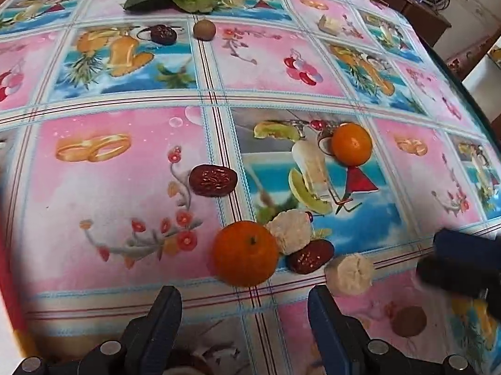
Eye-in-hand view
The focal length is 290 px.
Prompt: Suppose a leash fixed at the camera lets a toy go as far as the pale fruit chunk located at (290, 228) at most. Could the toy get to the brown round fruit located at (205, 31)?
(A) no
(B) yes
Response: A

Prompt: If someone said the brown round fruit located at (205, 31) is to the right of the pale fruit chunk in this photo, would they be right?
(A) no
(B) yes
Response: A

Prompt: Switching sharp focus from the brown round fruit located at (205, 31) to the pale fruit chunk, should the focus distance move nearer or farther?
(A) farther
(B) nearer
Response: B

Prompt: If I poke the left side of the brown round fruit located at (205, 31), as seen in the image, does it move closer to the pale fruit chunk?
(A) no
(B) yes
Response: B

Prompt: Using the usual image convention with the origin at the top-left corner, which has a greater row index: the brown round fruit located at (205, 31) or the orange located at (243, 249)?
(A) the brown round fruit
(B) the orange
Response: B

